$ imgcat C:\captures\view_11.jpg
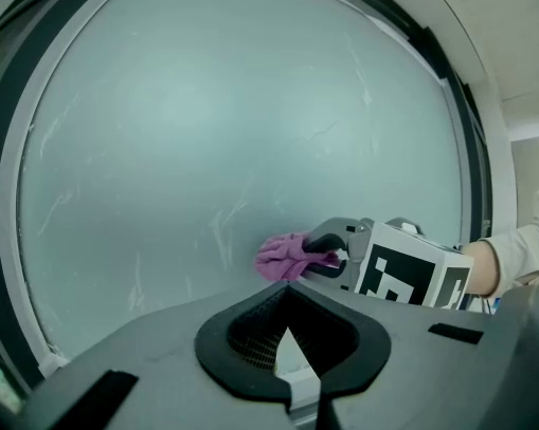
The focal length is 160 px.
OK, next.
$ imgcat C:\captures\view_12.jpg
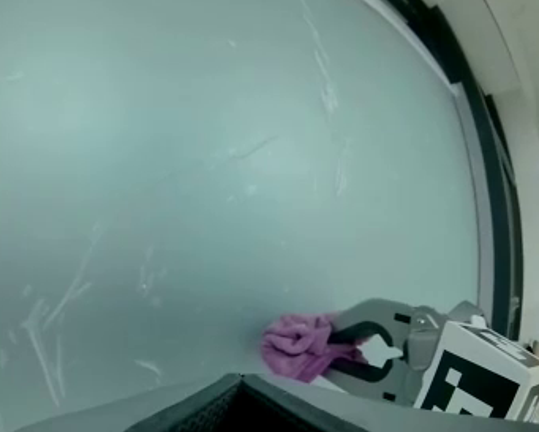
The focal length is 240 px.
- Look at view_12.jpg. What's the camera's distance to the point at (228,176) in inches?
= 9.3
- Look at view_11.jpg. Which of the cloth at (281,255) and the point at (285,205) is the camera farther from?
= point at (285,205)
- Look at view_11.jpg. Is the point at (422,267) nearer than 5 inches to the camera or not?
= Yes.
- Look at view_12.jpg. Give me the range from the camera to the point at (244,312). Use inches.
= 8.6
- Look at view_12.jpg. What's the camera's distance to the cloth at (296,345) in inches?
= 8.0
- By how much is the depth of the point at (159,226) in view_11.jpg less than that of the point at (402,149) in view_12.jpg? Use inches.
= 9.7
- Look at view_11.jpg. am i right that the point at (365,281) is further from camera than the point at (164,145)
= No.
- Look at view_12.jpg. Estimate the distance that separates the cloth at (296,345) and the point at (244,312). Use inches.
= 2.3
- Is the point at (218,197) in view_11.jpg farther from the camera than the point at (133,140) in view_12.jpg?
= Yes.
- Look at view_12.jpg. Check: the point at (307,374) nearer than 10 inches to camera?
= Yes.
